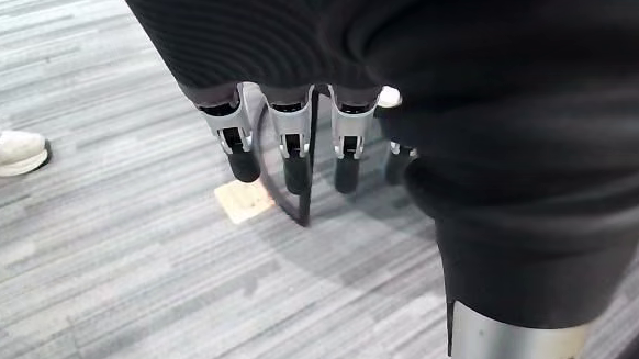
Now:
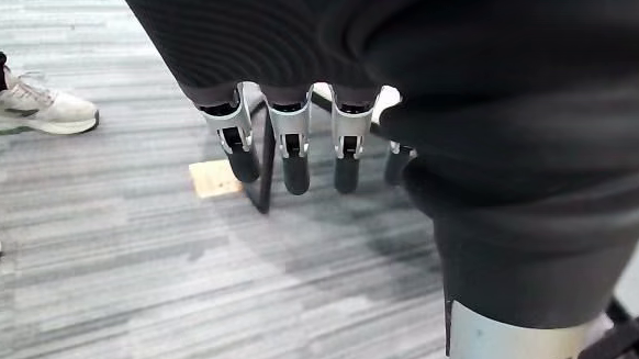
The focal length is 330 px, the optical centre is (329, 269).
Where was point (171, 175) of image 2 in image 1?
[199, 205]
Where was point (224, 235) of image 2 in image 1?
[272, 259]
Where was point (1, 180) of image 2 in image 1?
[30, 253]
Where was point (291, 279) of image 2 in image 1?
[353, 291]
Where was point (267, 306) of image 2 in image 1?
[338, 327]
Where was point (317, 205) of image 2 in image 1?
[356, 204]
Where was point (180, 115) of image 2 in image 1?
[187, 135]
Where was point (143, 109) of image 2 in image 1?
[148, 137]
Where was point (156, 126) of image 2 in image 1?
[167, 154]
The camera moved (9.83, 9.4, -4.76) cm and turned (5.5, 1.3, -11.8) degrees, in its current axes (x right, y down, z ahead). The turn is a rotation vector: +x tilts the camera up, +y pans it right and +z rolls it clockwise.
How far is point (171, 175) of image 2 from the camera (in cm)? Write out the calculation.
Match in image 1: (199, 205)
Lens distortion: small
Without the rotation = (199, 205) rotated by (-5.5, -1.3, 11.8) degrees = (205, 211)
Parallax in y = 211 - 175 = 36 px
Pixels from centre = 211 - 269 = -58 px
Depth = (focal length * move down - pixels from centre * move ahead) / parallax = (330 * 9.4 - (-58) * (-4.76)) / 36 = (3102 - 276.08) / 36 = 2825.92 / 36 = 78.5 cm
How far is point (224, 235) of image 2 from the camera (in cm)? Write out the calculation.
Match in image 1: (272, 259)
Lens distortion: small
Without the rotation = (272, 259) rotated by (-5.5, -1.3, 11.8) degrees = (264, 278)
Parallax in y = 278 - 235 = 43 px
Pixels from centre = 278 - 269 = 9 px
Depth = (focal length * move down - pixels from centre * move ahead) / parallax = (330 * 9.4 - 9 * (-4.76)) / 43 = (3102 - (-42.84)) / 43 = 3144.84 / 43 = 73.1 cm
